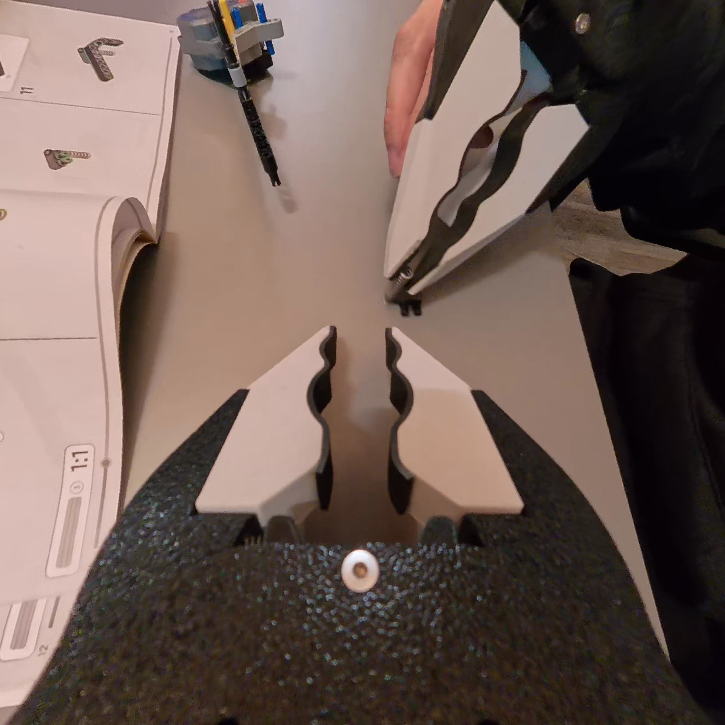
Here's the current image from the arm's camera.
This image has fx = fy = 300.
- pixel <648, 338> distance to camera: 9 inches
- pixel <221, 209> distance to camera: 7 inches
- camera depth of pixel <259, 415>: 3 inches
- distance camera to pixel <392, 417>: 6 inches
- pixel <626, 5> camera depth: 4 inches
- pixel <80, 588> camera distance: 4 inches
